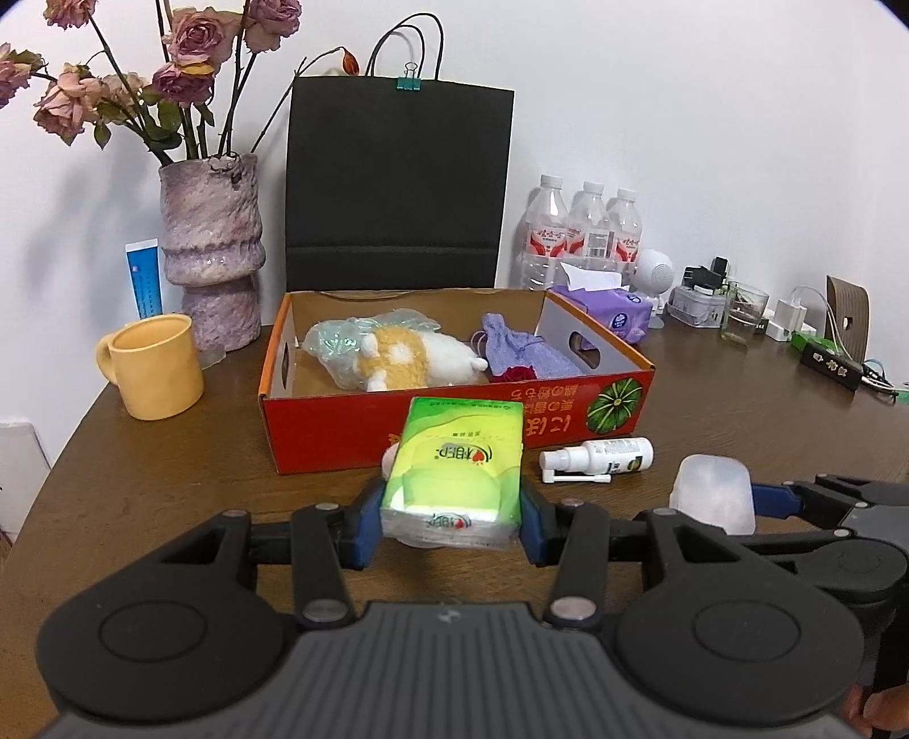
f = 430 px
Prompt: Suppose the camera were aimed squarely at the green tissue pack. Which way, right or left, should it pan to center the yellow mug?
Response: Left.

Prompt: In a y-up frame laid over the photo, is the y component of the offset vector from the green tissue pack toward the yellow mug positive or negative?
Response: Positive.

Prompt: If the green tissue pack got shoved toward the yellow mug, would it move to the right from the camera's view?
Response: No.

Prompt: Which statement about distance from the camera is true: the green tissue pack is nearer or the yellow mug is nearer?
Response: The green tissue pack is nearer.

Prompt: For the yellow mug and the green tissue pack to be equally far from the camera by moving only the green tissue pack, should the green tissue pack go away from the camera or toward the camera?
Response: Away from the camera.

